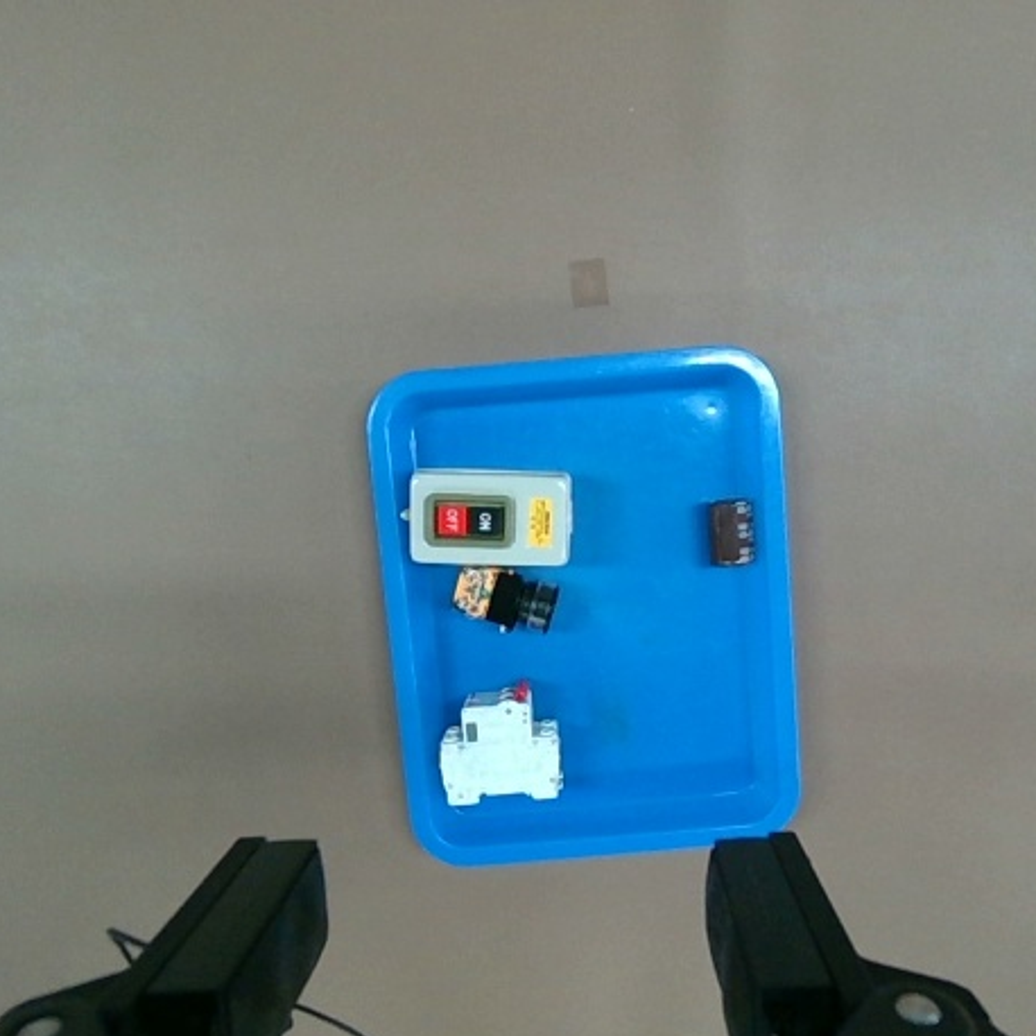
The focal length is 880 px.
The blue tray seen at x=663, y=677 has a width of 26.2 cm.
